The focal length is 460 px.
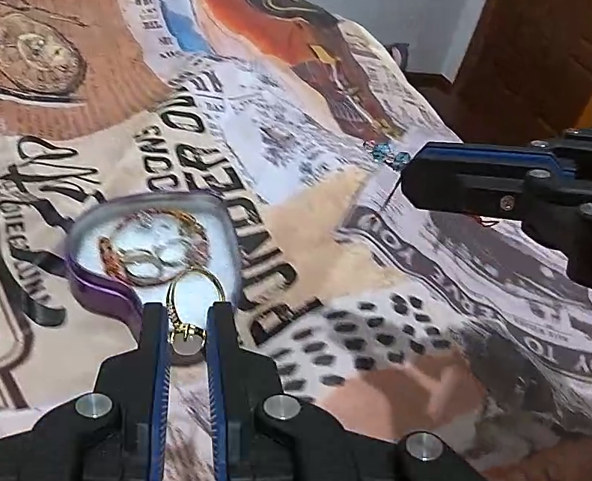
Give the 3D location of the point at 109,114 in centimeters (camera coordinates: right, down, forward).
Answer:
(-20.2, -13.9, 46.3)

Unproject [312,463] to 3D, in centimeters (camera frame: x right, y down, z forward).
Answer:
(0.4, 3.7, 7.1)

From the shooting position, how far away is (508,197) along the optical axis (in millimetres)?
129

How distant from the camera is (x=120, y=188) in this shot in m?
0.291

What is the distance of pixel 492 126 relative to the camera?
2039mm

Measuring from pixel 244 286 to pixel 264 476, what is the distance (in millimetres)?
212

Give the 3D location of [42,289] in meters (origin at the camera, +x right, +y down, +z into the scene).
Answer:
(-0.142, 0.031, 0.232)

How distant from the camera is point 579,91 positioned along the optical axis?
158.5 cm

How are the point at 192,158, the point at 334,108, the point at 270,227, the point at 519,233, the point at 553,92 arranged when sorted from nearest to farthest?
the point at 270,227 < the point at 192,158 < the point at 519,233 < the point at 334,108 < the point at 553,92

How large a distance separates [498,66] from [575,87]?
43.6cm

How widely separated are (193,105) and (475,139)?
6.692 feet

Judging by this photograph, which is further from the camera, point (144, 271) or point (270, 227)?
point (270, 227)

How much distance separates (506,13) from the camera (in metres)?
1.803

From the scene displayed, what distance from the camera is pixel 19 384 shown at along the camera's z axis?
0.195 m

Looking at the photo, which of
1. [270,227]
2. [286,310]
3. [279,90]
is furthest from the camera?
[279,90]

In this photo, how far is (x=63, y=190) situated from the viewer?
0.289 metres

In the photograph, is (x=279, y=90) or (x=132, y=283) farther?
(x=279, y=90)

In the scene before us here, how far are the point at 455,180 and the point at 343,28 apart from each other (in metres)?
0.637

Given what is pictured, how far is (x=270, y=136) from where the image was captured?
0.379m

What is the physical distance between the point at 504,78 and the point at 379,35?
2.085 feet

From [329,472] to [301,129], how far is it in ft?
1.255

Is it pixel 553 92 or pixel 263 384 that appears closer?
pixel 263 384

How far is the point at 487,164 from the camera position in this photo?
5.36 inches
